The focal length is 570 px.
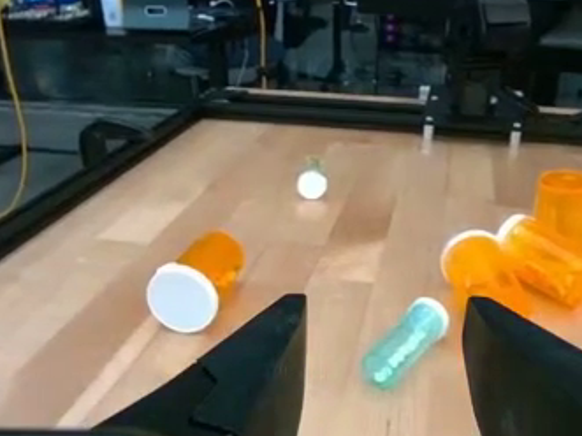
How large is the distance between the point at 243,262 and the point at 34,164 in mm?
2746

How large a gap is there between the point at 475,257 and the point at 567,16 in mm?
991

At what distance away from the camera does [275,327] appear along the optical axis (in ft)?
0.294

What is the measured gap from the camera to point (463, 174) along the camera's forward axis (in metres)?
0.604

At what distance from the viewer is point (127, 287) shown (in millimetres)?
420

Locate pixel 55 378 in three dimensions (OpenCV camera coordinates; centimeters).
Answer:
(-13.4, 9.2, 33.4)

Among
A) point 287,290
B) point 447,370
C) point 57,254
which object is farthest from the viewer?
point 57,254

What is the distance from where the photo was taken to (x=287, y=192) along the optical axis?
0.572 meters

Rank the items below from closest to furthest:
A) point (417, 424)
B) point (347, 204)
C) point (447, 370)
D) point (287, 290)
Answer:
point (417, 424), point (447, 370), point (287, 290), point (347, 204)

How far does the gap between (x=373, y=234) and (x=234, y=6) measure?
233.7 cm

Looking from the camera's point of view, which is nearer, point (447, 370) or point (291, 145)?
point (447, 370)

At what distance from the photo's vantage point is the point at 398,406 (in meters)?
0.305

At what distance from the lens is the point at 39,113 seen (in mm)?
3648

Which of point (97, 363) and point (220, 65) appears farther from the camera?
point (220, 65)

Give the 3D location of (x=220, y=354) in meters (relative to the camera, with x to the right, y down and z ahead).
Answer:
(-0.010, 0.019, 0.080)

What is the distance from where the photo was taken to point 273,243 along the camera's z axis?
1.564ft

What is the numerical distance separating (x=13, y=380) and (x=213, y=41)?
2.051 meters

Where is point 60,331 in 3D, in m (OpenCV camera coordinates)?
(-0.146, 0.073, 0.374)

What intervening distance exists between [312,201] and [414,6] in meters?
0.803

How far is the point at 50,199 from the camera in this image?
0.524 m

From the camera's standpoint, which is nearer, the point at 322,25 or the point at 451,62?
the point at 451,62

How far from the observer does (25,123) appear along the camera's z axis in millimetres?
3448

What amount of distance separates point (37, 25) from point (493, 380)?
2284mm
